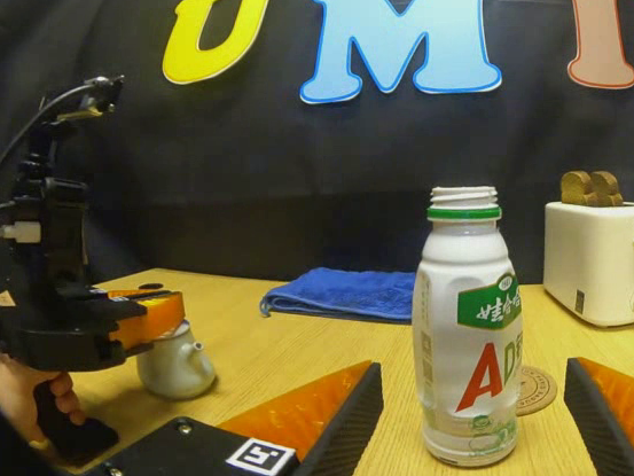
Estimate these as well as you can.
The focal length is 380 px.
[request] What is the true 3D distance from the spot at 357,83 to the spot at 600,10?
[reply] approximately 452 mm
[request] How much more depth does the spot at 526,49 have than the spot at 417,307?
[reply] approximately 261 mm
[request] Estimate the camera's range to the spot at 253,10.
[reply] approximately 577 mm
[request] The spot at 578,57 or the spot at 421,271, farther from camera?
[reply] the spot at 578,57
[request] How far are the spot at 421,271 and the spot at 526,49 from each other?
[reply] approximately 505 mm
[request] What is the distance between the camera and the spot at 600,10?
[reply] approximately 368 mm
[request] Is distance camera to the spot at 357,83 smaller than 300 mm? Reply YES or NO.
[reply] NO
[request] What distance is there between the spot at 578,57 and the spot at 417,307?
[reply] approximately 557 mm
